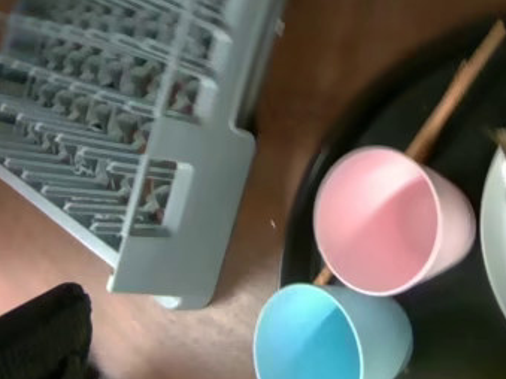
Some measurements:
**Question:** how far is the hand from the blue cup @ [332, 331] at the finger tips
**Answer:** 245 mm in a straight line.

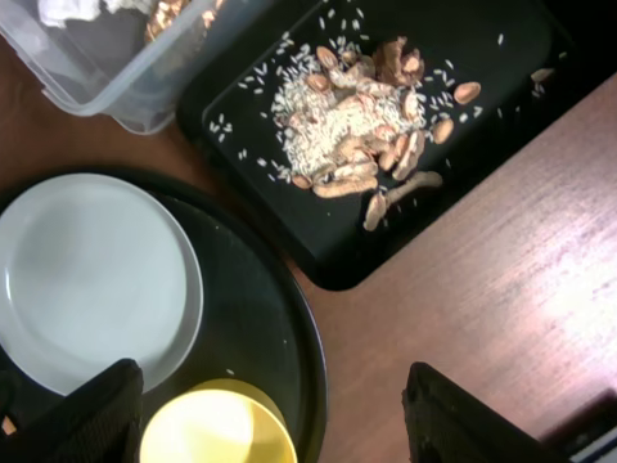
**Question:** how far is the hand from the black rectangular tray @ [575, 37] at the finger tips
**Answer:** 348 mm in a straight line.

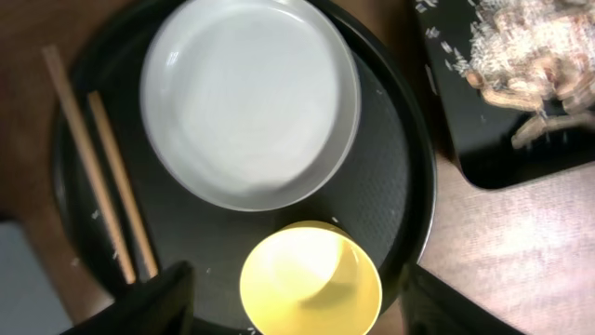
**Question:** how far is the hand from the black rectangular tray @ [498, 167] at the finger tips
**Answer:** 239 mm in a straight line.

